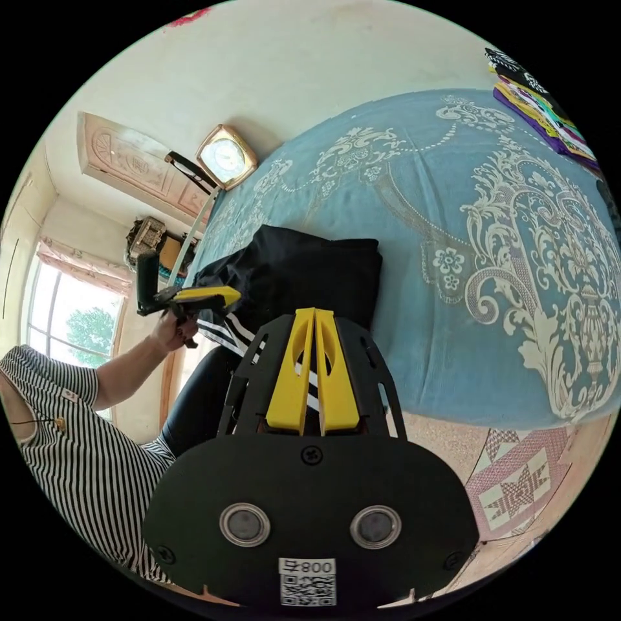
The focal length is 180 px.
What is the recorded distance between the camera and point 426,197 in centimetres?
22.0

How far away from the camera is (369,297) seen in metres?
0.215

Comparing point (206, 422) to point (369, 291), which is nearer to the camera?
point (369, 291)

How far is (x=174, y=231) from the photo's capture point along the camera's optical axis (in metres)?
1.861

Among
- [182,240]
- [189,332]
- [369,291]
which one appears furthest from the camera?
[182,240]

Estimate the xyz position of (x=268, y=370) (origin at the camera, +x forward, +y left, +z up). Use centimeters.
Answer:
(7.7, 1.9, -2.5)

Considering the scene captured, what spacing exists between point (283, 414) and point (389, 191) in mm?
365

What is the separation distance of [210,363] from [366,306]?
40.9 centimetres

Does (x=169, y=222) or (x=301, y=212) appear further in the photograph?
(x=169, y=222)

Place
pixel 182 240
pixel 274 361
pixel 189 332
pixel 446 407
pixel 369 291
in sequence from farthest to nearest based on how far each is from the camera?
pixel 182 240 → pixel 189 332 → pixel 369 291 → pixel 446 407 → pixel 274 361

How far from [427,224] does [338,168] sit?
0.316 meters

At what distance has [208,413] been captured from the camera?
35.6 cm

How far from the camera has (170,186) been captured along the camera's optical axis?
46.19 inches

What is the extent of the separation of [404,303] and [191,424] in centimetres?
50.0

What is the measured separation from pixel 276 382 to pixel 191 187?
1973 millimetres

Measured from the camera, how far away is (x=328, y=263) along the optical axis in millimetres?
256

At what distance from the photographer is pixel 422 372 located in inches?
6.61

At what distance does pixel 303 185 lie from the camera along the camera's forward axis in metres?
0.448

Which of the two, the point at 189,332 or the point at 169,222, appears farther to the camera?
the point at 169,222

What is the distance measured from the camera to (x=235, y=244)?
0.597 metres

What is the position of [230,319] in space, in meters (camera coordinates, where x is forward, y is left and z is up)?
(0.371, 0.176, -0.010)

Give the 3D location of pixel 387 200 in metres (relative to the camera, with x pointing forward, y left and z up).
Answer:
(0.264, -0.133, 0.198)

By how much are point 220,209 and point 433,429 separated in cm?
158.0
